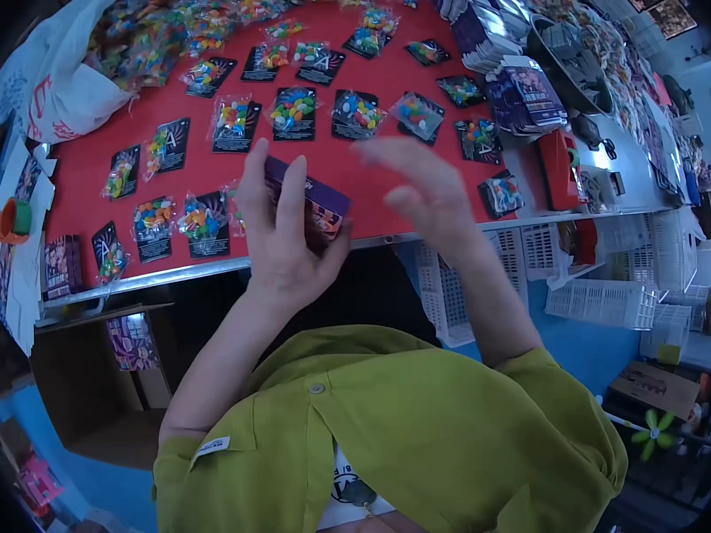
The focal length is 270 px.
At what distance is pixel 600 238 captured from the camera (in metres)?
0.83

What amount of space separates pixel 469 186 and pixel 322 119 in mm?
245

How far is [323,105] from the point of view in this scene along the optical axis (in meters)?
0.35

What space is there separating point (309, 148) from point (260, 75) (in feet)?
0.53

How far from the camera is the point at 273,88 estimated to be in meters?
0.34

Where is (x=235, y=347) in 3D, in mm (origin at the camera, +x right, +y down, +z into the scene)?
(-117, 79, 240)

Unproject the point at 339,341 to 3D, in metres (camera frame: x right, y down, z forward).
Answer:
(-0.021, 0.096, 0.340)

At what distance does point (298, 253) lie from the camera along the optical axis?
0.21 metres

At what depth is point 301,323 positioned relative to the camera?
1.227 feet

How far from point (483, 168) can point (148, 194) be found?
519 mm

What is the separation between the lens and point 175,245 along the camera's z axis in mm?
318

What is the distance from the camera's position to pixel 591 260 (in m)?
0.85

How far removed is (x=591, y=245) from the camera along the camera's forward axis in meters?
0.84

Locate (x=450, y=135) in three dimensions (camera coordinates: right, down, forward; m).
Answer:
(0.150, -0.210, 0.383)

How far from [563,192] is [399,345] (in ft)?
1.34

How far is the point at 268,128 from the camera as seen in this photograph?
0.33 meters

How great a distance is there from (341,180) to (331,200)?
0.17 metres
